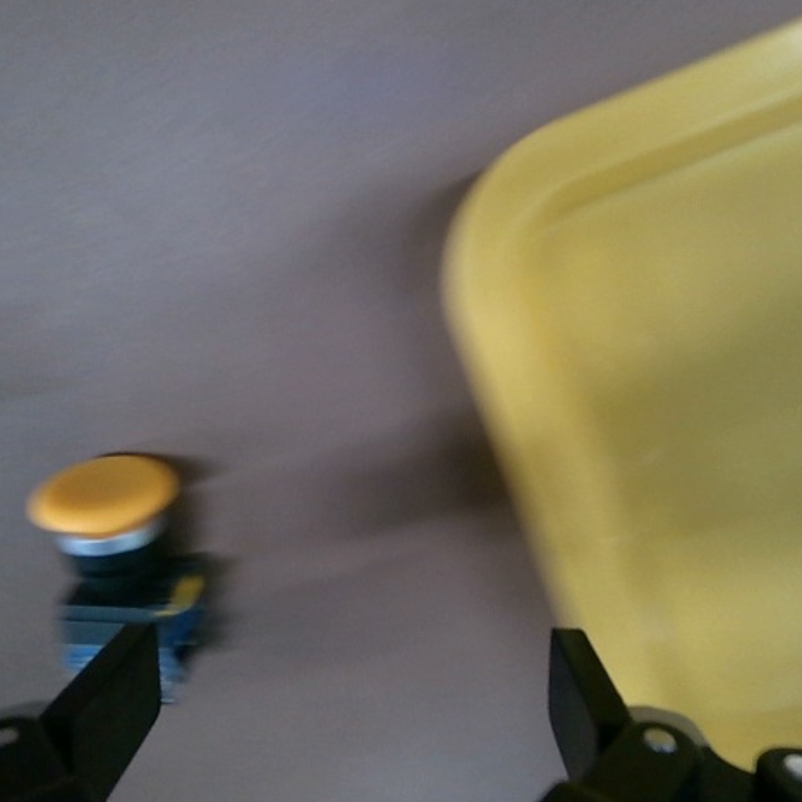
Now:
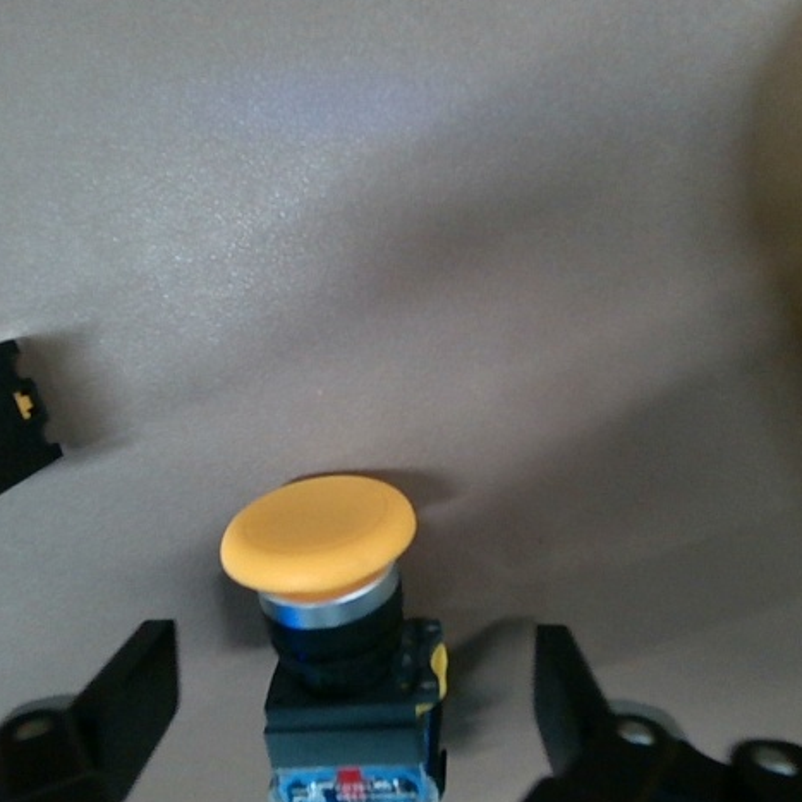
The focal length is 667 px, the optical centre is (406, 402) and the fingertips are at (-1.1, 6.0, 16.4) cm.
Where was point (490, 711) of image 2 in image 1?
[239, 623]
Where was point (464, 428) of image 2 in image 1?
[224, 433]
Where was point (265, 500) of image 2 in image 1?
[72, 470]
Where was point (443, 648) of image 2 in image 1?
[201, 576]
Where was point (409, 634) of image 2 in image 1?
[173, 565]
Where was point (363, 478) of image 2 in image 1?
[147, 460]
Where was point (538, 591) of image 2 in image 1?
[274, 544]
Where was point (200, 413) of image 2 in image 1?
[38, 402]
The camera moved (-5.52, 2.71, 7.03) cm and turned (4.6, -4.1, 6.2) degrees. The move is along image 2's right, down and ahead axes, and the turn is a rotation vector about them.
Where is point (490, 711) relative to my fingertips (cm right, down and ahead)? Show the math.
Same point in image 1: (239, 623)
Lens distortion: small
With the camera's turn undone = (239, 623) rotated by (-4.6, 4.1, -6.2) degrees = (312, 695)
Parallax in x = 312 - 490 = -178 px
Pixels from centre = 312 - 406 = -94 px
Depth = (focal length * move right - pixels from centre * move ahead) / parallax = (667 * (-5.52) - (-94) * 7.03) / (-178) = (-3681.84 - (-660.82)) / (-178) = -3021.02 / (-178) = 17.0 cm
Right of the camera = (x - centre x) * depth / focal length = (490 - 406) * 17.0 / 667 = 2.1 cm
Down from the camera = (y - centre y) * depth / focal length = (711 - 402) * 17.0 / 667 = 7.9 cm
From the fingertips = (right, down, depth) - fingertips = (2.1, 7.9, 17.0) - (-1.1, 6.0, 16.4) = (3.2, 1.9, 0.6) cm
Between the fingers? no
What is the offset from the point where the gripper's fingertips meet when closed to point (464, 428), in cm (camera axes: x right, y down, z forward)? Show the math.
Same point in image 1: (224, 433)
Lens distortion: small
With the camera's turn undone = (224, 433) rotated by (-4.6, 4.1, -6.2) degrees = (280, 503)
Parallax in x = 280 - 464 = -184 px
Pixels from centre = 280 - 406 = -126 px
Depth = (focal length * move right - pixels from centre * move ahead) / parallax = (667 * (-5.52) - (-126) * 7.03) / (-184) = (-3681.84 - (-885.78)) / (-184) = -2796.06 / (-184) = 15.2 cm
Right of the camera = (x - centre x) * depth / focal length = (464 - 406) * 15.2 / 667 = 1.3 cm
Down from the camera = (y - centre y) * depth / focal length = (428 - 402) * 15.2 / 667 = 0.6 cm
From the fingertips = (right, down, depth) - fingertips = (1.3, 0.6, 15.2) - (-1.1, 6.0, 16.4) = (2.4, -5.4, -1.2) cm
Between the fingers? no
